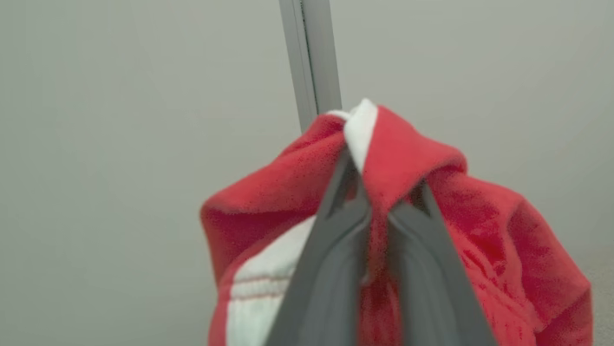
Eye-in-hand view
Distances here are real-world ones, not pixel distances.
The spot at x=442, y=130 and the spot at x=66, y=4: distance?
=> Roughly 22.0 inches.
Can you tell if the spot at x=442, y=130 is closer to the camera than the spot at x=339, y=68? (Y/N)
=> N
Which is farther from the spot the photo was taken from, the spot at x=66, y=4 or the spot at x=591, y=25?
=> The spot at x=591, y=25 is farther.
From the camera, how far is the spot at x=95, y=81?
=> 20.5 inches from the camera.
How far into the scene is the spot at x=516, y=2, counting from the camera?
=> Close to 26.9 inches.
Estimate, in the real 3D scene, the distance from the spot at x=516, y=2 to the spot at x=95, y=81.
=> About 26.0 inches.
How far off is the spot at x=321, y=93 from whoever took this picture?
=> It's roughly 24.6 inches from the lens.
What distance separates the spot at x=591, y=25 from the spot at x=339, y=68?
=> About 22.8 inches.
